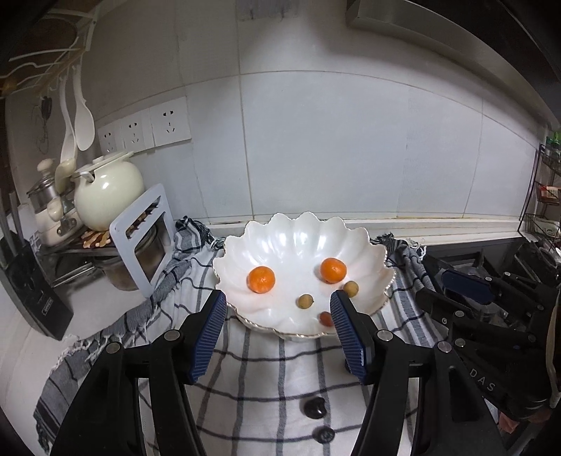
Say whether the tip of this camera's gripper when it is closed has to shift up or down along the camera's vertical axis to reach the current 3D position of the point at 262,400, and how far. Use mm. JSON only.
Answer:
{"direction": "down", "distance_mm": 164}

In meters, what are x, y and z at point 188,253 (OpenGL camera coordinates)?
(-0.190, -0.033, -0.427)

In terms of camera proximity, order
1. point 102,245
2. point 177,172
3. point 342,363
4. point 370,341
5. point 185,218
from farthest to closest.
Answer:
point 185,218 → point 177,172 → point 102,245 → point 342,363 → point 370,341

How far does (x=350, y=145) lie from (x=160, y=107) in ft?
1.279

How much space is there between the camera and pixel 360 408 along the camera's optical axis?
0.186m

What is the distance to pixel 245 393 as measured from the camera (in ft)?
0.712

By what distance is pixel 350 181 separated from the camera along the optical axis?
423 mm

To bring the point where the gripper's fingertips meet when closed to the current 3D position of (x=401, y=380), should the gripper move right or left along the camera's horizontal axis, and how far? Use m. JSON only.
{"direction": "right", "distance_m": 0.041}

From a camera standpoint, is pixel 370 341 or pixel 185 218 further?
pixel 185 218

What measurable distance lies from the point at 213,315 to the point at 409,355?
89mm

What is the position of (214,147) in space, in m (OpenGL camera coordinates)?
(-0.125, 0.178, -0.385)

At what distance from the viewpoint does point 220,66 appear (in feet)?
0.957

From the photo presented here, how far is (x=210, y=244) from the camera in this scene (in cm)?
45.7

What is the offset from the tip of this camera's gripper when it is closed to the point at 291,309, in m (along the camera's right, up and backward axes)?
(0.021, -0.077, -0.193)

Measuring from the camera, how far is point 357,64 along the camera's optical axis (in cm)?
28.2

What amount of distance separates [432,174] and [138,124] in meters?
0.667

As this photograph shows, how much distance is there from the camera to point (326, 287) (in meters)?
0.355

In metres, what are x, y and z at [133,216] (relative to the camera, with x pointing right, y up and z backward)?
(-0.239, 0.036, -0.298)

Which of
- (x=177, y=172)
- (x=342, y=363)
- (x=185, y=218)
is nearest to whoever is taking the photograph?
(x=342, y=363)

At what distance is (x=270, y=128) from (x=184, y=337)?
0.381 metres

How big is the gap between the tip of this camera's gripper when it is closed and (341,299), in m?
0.041

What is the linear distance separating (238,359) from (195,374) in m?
0.227

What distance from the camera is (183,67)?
28.5 cm

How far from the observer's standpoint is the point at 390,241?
0.403 metres

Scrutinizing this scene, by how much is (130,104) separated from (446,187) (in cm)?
76.6

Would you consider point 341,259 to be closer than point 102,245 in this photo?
No
